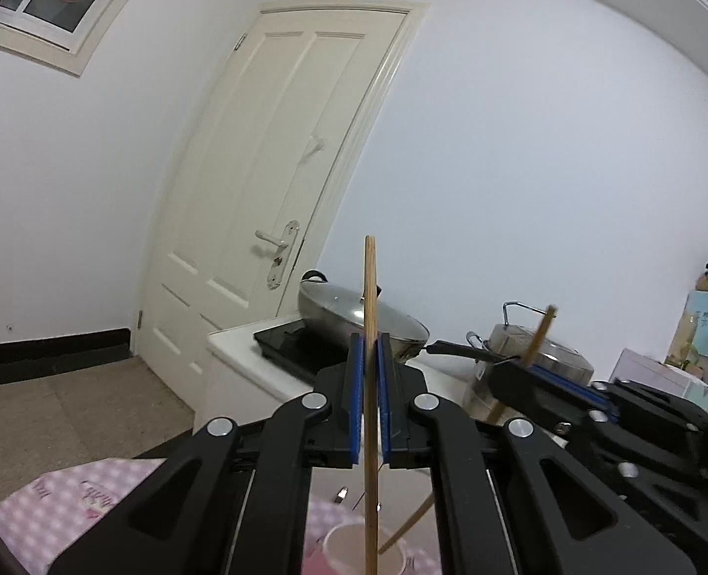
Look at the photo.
Tell me the distance from the camera to the point at (459, 258). Reply in plain English.

The camera sees the point at (459, 258) at a depth of 0.873 m.

The point at (401, 112) to the point at (414, 445), how far? Reply in plain English.

The distance of the point at (401, 112) from the point at (414, 445) is about 1.053 m.

closest to cam between the point at (401, 112) and the point at (414, 445)? Reply in plain English.

Checking the point at (401, 112) against the point at (414, 445), the one with less depth is the point at (414, 445).

What's the depth of the point at (164, 261) in this frame? Reply in plain English.

Measured from the camera, the point at (164, 261) is 1.280 m away.

Which of the point at (389, 423) and the point at (180, 123) is the camera farther from? Reply in plain English.

Of the point at (389, 423) and the point at (180, 123), the one farther from the camera is the point at (180, 123).

Is the point at (618, 360) out past 0.31 m from the camera? Return a boolean.

True

